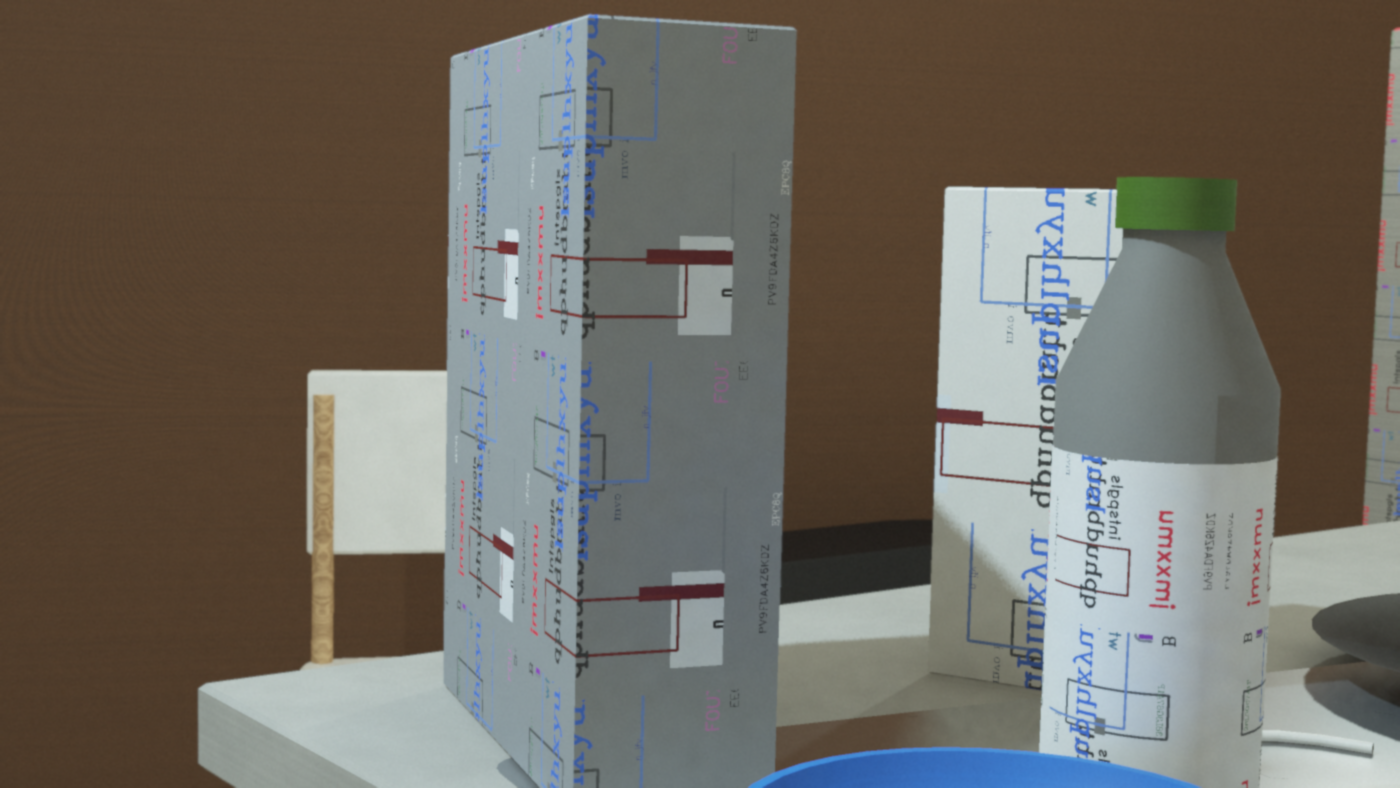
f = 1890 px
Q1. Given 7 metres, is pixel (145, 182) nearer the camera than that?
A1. yes

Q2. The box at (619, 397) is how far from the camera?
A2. roughly 0.492 metres

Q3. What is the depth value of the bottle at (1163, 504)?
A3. roughly 0.465 metres

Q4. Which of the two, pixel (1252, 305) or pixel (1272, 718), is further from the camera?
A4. pixel (1252, 305)

